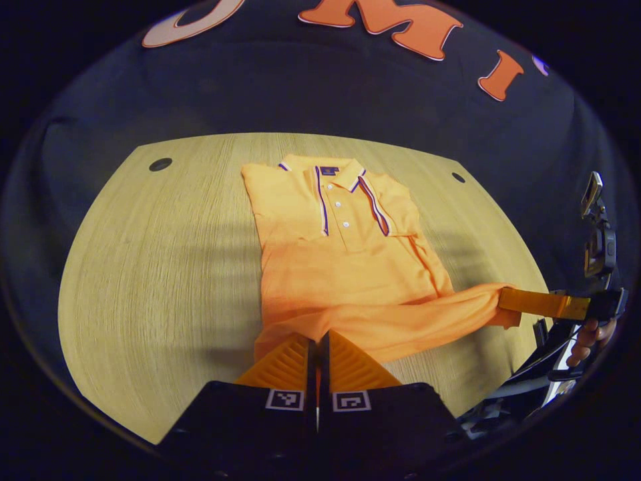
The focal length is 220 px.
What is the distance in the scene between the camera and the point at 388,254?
0.310 meters

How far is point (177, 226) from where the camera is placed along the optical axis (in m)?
0.270

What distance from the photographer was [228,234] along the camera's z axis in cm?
28.0

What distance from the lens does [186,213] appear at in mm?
290

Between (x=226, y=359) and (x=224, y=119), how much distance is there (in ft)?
1.892

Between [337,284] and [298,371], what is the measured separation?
0.569 ft

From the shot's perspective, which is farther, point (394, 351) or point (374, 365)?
point (394, 351)

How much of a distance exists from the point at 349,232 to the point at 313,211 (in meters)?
0.068

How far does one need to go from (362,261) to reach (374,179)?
0.234m

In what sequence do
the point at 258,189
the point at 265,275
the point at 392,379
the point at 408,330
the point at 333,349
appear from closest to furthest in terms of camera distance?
the point at 392,379 < the point at 333,349 < the point at 408,330 < the point at 265,275 < the point at 258,189

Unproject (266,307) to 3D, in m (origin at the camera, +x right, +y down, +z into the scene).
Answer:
(-0.060, 0.085, 0.223)

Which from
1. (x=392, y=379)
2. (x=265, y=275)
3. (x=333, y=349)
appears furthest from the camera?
(x=265, y=275)

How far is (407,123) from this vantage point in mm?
506

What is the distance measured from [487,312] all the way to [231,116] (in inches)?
26.42

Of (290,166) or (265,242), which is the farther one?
(290,166)

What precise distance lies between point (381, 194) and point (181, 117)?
21.53 inches

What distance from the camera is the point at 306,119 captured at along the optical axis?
48.2cm

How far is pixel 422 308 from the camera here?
18.1cm

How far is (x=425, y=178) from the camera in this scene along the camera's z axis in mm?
517

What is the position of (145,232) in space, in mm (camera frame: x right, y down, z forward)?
(-270, -17, 250)

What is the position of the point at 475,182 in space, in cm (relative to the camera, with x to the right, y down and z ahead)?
(57.2, -24.9, 61.2)

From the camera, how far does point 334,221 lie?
0.332m

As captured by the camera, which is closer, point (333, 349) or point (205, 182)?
point (333, 349)
